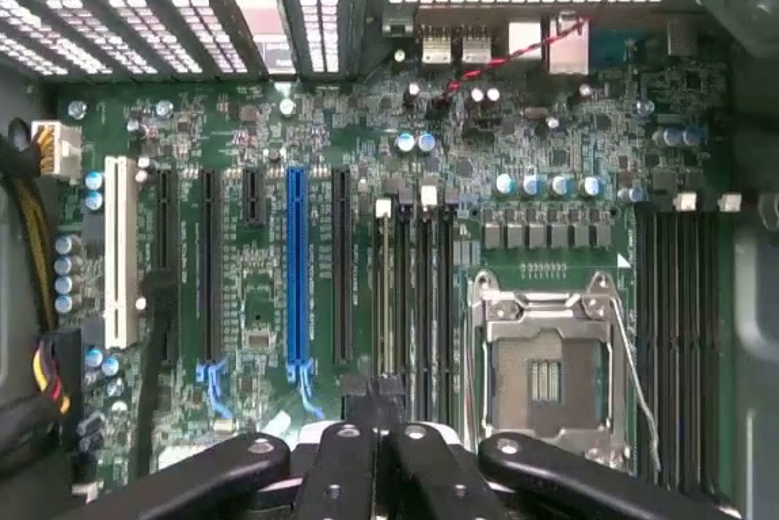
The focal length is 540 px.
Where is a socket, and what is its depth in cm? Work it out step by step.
Location: (548, 365)
Edges: (484, 364), (625, 366)
Apparent size = √((625 - 484)² + (366 - 364)²) = 141 px
Real size ≈ 6.7 cm
Depth = focal length · real size / apparent size = 540 · 6.7 / 141 = 25.7 cm
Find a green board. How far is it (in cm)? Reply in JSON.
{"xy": [250, 304], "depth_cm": 25.5}
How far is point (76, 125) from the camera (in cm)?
25.6
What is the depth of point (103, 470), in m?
0.254
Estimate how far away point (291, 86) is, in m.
0.256
